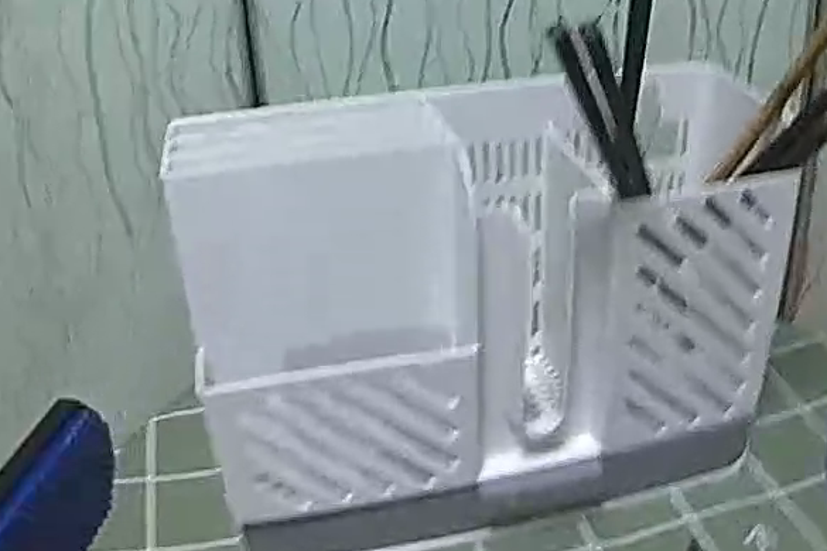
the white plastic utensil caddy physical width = 24 cm.
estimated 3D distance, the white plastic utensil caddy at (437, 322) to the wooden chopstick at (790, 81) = 17 cm.
